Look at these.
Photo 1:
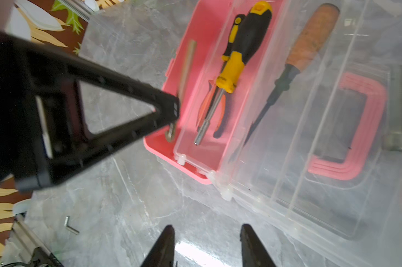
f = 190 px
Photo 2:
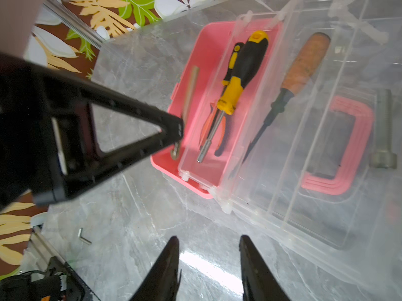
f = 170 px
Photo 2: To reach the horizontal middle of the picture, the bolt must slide left.
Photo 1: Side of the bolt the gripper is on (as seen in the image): left
